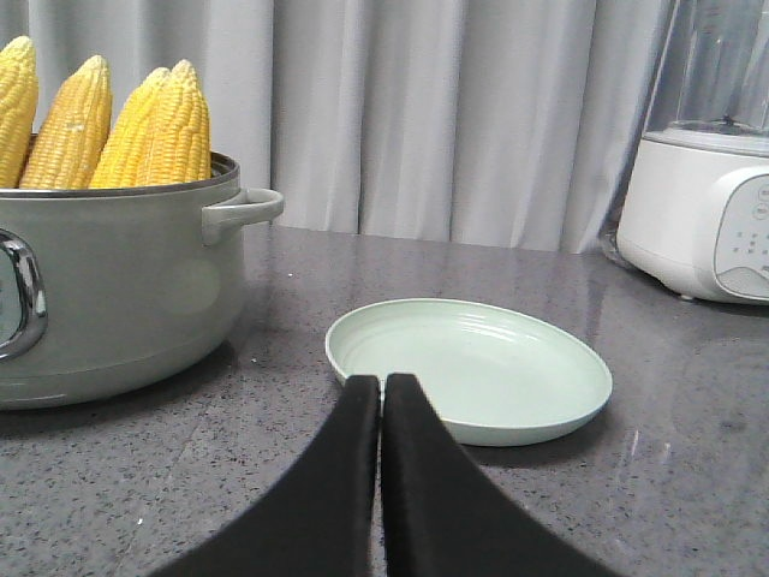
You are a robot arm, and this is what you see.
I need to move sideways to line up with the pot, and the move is 0.141 meters to the left.
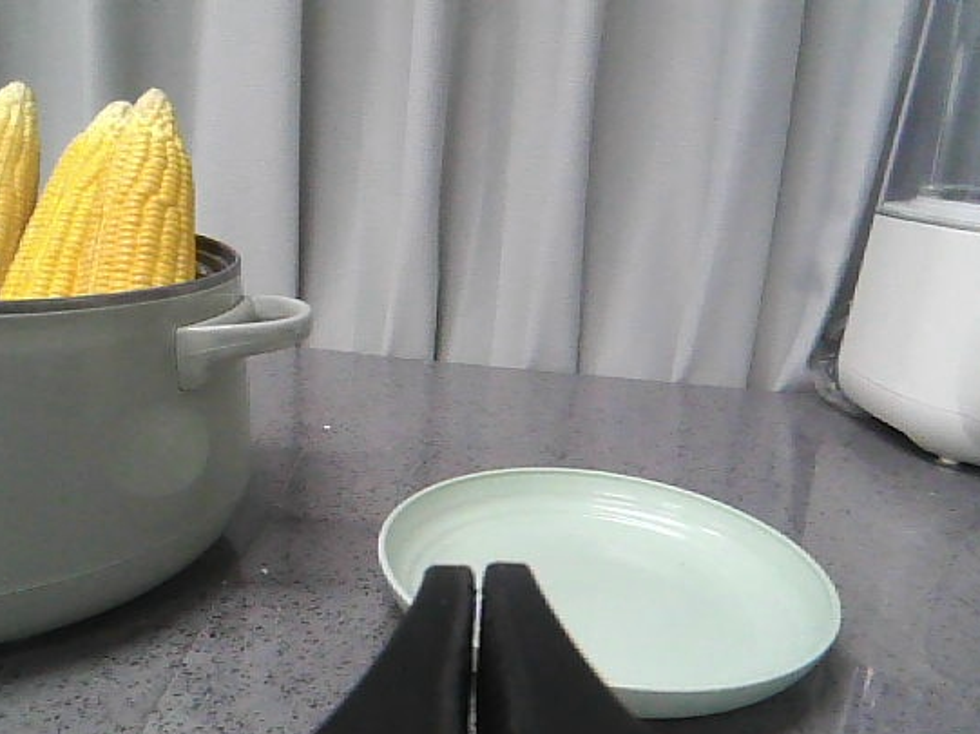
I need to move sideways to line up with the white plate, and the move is 0.098 meters to the right.
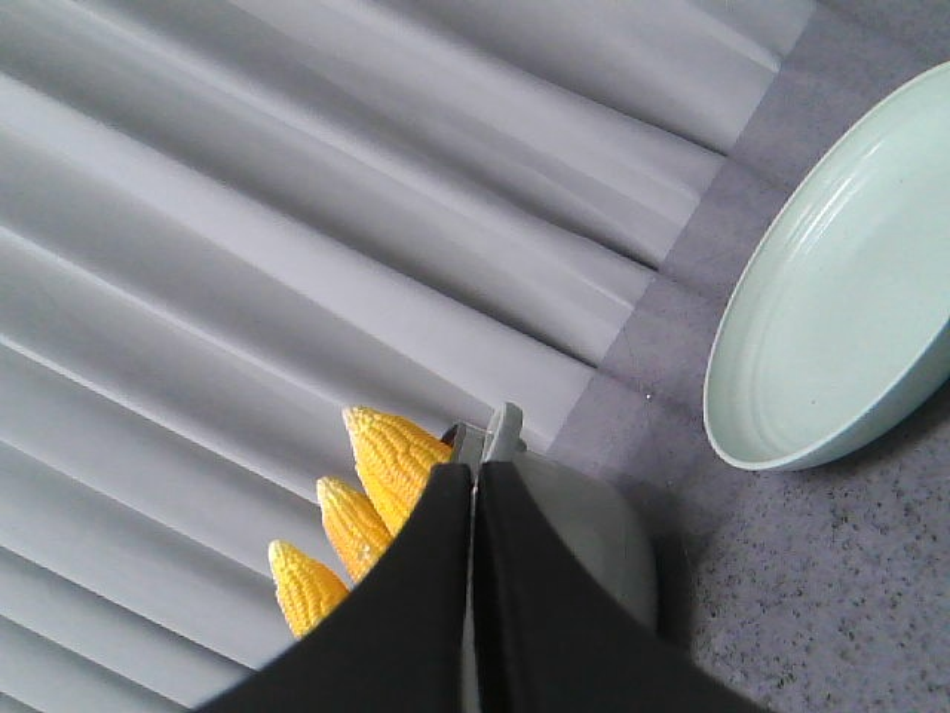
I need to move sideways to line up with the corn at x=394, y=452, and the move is 0.046 meters to the left.
